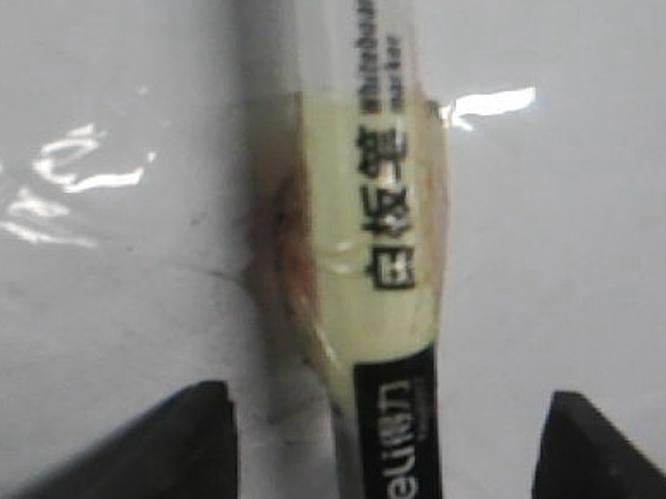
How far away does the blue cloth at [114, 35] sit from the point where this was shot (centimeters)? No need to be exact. Blue cloth not visible.
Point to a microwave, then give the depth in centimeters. Not in this picture.
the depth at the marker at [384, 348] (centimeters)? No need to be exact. 10 cm.
